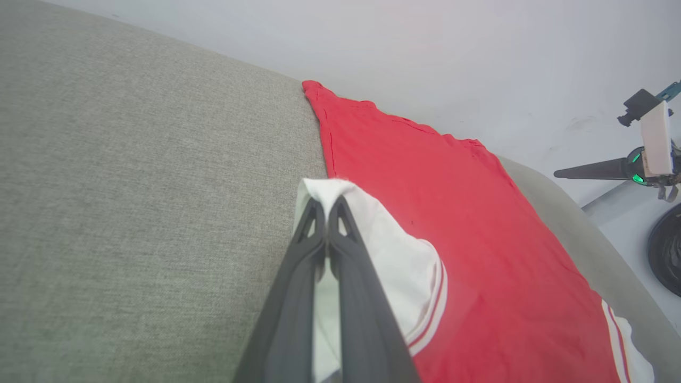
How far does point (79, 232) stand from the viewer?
0.129 meters

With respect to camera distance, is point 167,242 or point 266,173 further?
point 266,173

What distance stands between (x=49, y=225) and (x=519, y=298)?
34.1 cm

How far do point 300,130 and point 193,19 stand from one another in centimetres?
35.2

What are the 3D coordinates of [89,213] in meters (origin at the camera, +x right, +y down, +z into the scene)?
(-0.137, 0.017, 0.137)

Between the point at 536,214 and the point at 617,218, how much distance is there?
3.156ft

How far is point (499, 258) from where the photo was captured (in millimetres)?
257

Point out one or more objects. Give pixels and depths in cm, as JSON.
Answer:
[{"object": "garment", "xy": [467, 223], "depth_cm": 27.6}]

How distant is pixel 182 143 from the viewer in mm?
192

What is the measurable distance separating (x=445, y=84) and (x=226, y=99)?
497mm

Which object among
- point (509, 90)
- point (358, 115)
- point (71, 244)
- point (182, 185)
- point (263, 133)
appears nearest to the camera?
point (71, 244)

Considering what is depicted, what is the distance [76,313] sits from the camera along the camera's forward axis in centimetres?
11.0

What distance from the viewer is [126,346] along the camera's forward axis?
111 mm

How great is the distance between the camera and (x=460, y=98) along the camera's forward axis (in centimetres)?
61.1

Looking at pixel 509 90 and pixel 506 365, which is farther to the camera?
pixel 509 90

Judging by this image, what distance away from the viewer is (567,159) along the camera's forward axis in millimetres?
822

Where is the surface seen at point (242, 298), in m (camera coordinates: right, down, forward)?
(-0.053, 0.064, 0.143)

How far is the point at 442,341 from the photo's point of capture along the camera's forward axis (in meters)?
0.170
